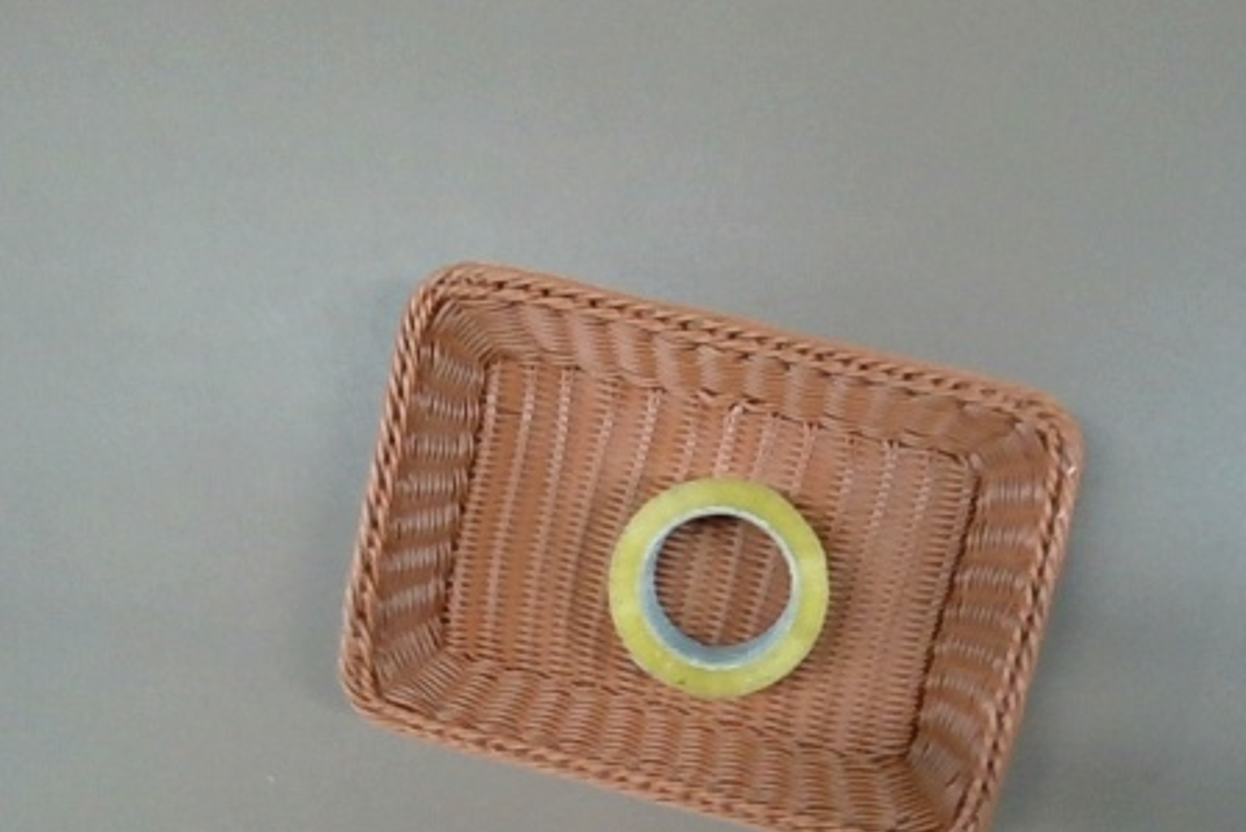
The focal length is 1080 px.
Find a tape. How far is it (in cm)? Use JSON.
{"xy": [741, 669], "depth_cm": 54.9}
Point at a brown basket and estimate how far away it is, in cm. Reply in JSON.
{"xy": [549, 399], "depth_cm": 59.9}
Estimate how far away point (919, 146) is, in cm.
56.9
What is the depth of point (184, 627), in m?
0.64
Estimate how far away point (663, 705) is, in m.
0.61
